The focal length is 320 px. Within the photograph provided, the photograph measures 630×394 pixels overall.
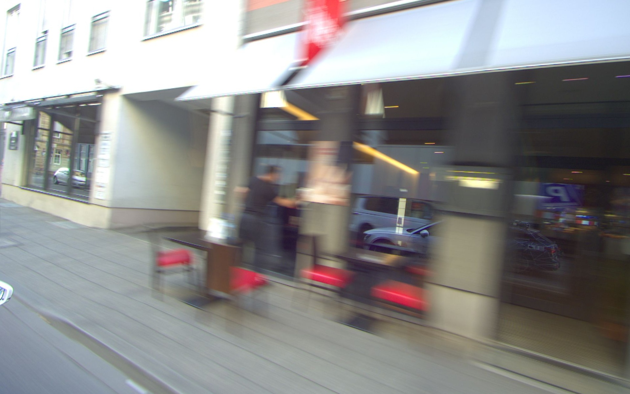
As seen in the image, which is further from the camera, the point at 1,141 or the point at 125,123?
the point at 1,141

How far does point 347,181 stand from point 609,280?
363cm

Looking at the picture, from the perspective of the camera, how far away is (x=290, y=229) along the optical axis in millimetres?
5318

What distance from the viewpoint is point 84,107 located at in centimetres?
848

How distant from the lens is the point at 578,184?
12.6 meters

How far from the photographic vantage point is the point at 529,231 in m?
7.02

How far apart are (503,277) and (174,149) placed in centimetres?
805

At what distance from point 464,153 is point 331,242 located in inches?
75.8

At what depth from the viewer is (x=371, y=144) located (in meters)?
9.61

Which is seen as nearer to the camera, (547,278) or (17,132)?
(547,278)

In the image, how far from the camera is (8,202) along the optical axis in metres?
10.7

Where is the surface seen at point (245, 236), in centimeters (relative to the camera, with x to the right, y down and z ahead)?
(-100, 41, 456)

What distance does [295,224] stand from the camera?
5515 millimetres

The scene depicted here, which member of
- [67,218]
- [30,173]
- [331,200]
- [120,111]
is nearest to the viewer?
[331,200]

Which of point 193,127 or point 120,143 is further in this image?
point 193,127

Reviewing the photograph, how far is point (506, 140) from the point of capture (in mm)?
3367

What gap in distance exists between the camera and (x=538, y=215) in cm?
795

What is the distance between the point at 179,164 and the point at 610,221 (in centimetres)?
906

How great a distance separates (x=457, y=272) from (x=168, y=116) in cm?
778

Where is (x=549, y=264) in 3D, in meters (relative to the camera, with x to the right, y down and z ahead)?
(4.73, 1.15, 6.58)

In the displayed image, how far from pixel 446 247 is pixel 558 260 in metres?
4.19

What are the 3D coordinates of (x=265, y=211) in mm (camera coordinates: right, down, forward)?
(-722, 73, 4625)

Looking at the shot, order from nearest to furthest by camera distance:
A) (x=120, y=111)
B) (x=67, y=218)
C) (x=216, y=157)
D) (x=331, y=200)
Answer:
(x=331, y=200), (x=216, y=157), (x=120, y=111), (x=67, y=218)
